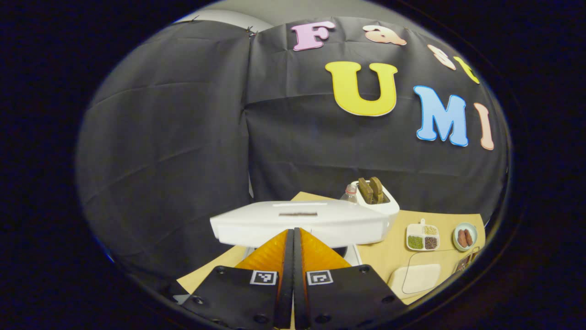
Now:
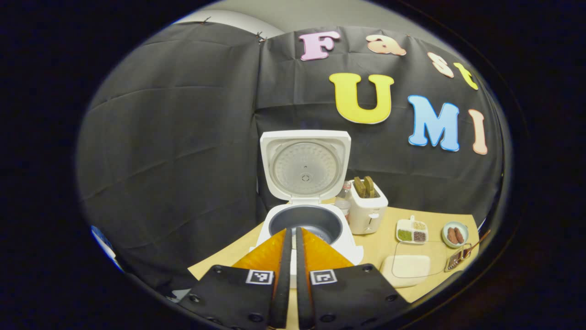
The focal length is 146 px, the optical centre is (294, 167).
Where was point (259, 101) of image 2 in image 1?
[249, 96]
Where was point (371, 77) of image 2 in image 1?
[372, 65]
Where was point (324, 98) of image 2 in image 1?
[321, 89]
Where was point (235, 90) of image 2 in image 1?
[223, 85]
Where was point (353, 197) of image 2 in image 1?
[358, 202]
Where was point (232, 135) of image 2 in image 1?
[220, 134]
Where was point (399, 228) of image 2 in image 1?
[410, 234]
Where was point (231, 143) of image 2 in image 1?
[219, 143]
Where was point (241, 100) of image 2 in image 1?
[229, 96]
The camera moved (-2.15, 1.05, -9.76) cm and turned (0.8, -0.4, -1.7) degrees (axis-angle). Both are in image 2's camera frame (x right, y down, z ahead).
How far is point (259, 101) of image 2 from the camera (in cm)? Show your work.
Same point in image 1: (249, 96)
Lens distortion: too large to triangulate
Depth by eye ≈ 96.0 cm
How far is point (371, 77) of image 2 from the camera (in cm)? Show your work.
Same point in image 1: (372, 65)
Lens distortion: too large to triangulate
Depth by eye ≈ 57.5 cm
